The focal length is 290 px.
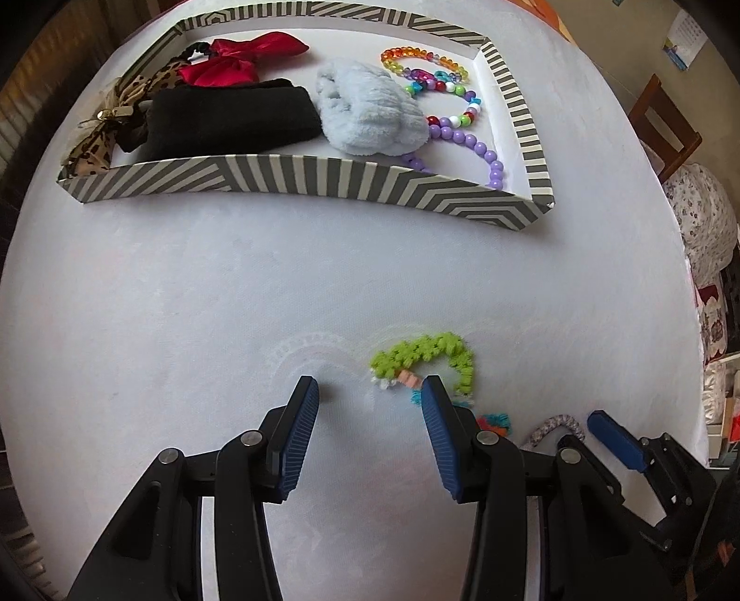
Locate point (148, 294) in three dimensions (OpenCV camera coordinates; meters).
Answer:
(-0.121, -0.004, 0.124)

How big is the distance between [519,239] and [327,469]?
0.577 feet

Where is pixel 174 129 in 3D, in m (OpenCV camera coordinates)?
(-0.103, -0.091, 0.106)

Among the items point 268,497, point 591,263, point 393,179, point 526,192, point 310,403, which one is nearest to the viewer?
point 268,497

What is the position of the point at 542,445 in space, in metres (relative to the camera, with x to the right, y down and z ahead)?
(0.106, 0.088, 0.137)

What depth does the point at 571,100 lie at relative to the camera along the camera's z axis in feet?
0.82

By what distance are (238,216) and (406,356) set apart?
115 mm

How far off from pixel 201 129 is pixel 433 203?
134mm

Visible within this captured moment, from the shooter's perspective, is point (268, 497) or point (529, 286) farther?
point (529, 286)

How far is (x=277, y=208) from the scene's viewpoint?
0.480 ft

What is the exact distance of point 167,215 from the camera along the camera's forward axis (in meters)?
0.14

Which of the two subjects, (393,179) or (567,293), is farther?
(567,293)

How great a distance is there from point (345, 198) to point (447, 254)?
0.213 ft

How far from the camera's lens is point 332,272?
143 mm

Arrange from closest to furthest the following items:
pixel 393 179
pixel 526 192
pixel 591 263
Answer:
pixel 393 179, pixel 526 192, pixel 591 263

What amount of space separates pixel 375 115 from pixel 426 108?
0.09 metres

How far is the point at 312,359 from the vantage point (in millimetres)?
131

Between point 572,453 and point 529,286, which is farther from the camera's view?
point 529,286

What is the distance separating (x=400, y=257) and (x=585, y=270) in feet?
0.49

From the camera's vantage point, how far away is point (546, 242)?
0.17 metres

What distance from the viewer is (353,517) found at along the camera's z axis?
4.50 inches

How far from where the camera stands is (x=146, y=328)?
120 mm

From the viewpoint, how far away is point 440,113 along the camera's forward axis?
18.3 cm
